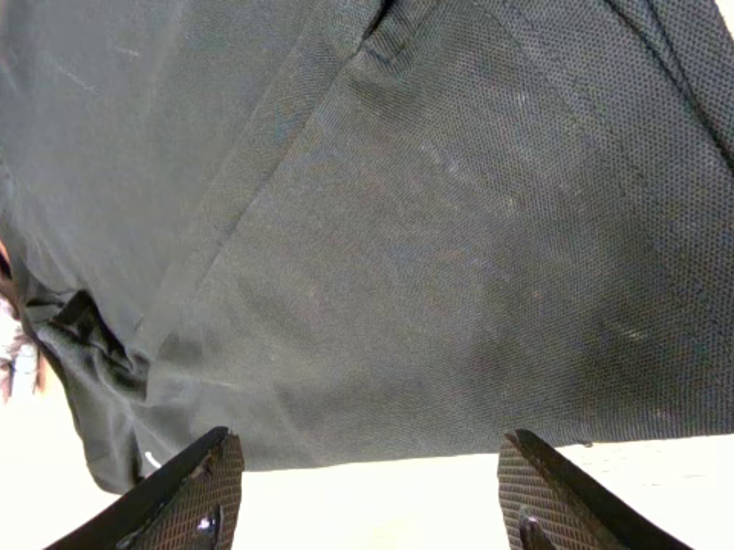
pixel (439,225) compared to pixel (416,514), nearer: Pixel (439,225).
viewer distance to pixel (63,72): 28.1cm.
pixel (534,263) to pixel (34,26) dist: 31.3cm.
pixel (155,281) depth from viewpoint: 30.6cm.
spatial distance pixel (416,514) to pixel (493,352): 10.2cm.
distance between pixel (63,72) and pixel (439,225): 25.5cm.
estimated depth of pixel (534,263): 13.5cm.
